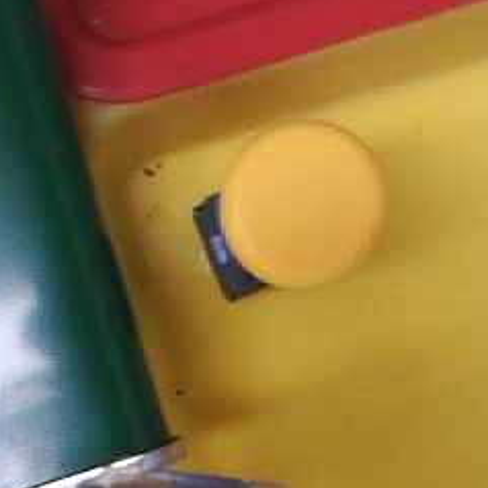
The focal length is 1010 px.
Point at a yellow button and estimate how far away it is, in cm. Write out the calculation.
Location: (304, 189)
Opposite edges: (225, 230), (380, 178)
Size in pixels = sqrt((380 - 225)**2 + (230 - 178)**2) = 163 px
Physical size ~ 3.8 cm
Distance from the camera = focal length * physical size / size in pixels = 1010 * 3.8 / 163 = 23.5 cm
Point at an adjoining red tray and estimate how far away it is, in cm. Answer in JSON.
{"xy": [158, 9], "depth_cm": 30.0}
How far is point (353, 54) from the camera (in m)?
0.296
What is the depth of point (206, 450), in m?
0.309
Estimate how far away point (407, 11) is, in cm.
27.5
